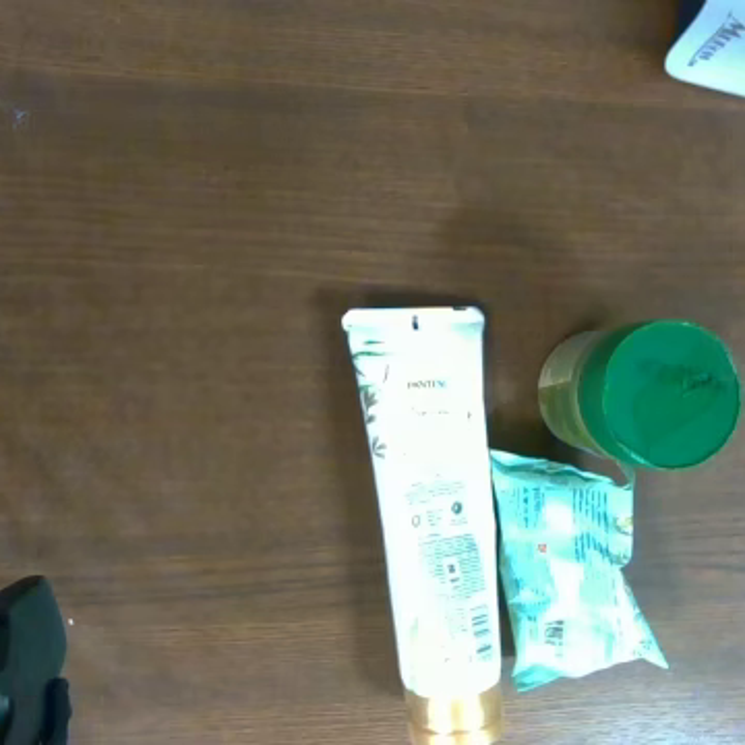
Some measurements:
If a scanner bar swept this photo starting at its right side, which would it pass over sooner, the barcode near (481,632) or the green-lidded jar? the green-lidded jar
Reading the picture as a north-up map, is the green-lidded jar further south than the barcode? no
Suppose a calibration error shifted a marker from the white tube to the green-lidded jar. In which direction is the shift, left or right? right
